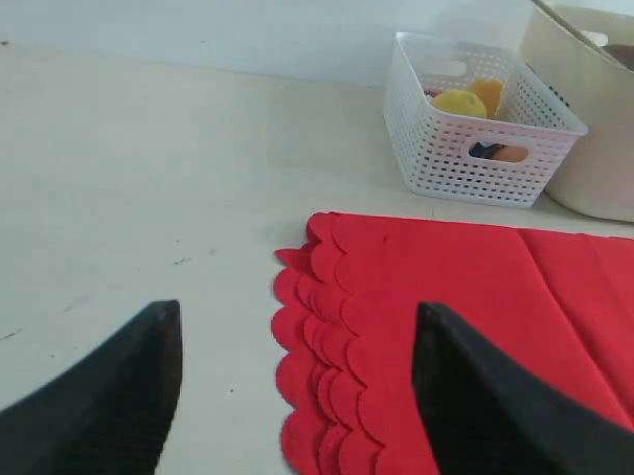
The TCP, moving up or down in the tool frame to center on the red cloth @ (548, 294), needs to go 5.2 inches down.
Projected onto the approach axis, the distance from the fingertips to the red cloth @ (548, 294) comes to 9.5 inches.
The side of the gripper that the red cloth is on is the right.
